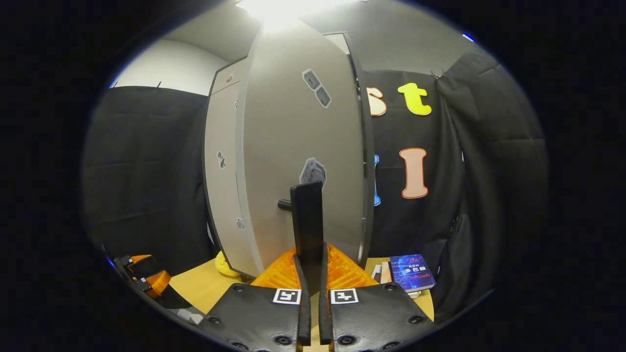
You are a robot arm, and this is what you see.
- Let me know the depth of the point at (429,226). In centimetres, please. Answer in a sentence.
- The camera is 60.0 centimetres from the point at (429,226).
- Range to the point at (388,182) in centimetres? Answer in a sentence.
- The point at (388,182) sits about 66.9 centimetres away.
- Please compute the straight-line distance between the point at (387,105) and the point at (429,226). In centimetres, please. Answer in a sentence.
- That's roughly 70.9 centimetres.
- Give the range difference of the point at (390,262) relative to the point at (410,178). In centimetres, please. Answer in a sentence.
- I'd say -19.1 centimetres.
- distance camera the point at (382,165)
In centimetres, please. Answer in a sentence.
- That's 67.2 centimetres.
